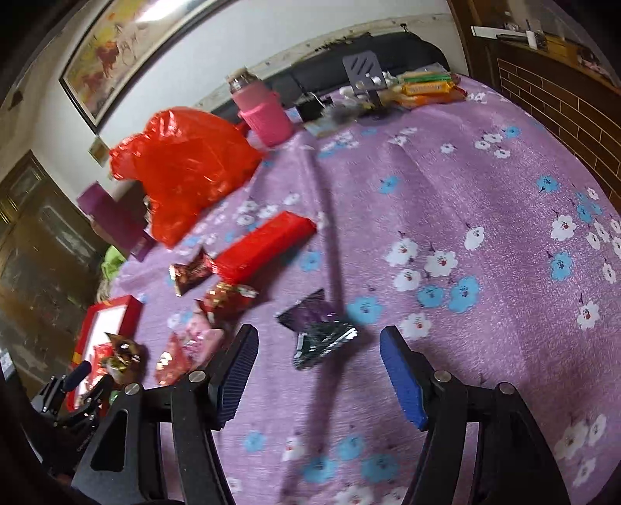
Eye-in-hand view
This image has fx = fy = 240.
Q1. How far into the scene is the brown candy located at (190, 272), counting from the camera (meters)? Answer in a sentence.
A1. From the viewpoint of this photo, the brown candy located at (190, 272) is 0.272m away.

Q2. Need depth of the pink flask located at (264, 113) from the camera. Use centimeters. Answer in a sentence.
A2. From the viewpoint of this photo, the pink flask located at (264, 113) is 37.8cm away.

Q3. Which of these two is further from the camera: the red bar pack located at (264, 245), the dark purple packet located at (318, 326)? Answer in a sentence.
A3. Seen from the camera, of the red bar pack located at (264, 245) and the dark purple packet located at (318, 326) the further one is the red bar pack.

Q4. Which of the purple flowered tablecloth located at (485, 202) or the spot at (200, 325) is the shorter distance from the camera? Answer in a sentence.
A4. Of the purple flowered tablecloth located at (485, 202) and the spot at (200, 325), the shallower in depth is the purple flowered tablecloth located at (485, 202).

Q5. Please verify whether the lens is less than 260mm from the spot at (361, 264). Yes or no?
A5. Yes

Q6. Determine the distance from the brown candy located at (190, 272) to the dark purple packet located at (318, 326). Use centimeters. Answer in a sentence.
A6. distance from the brown candy located at (190, 272) to the dark purple packet located at (318, 326) is roughly 20.2cm

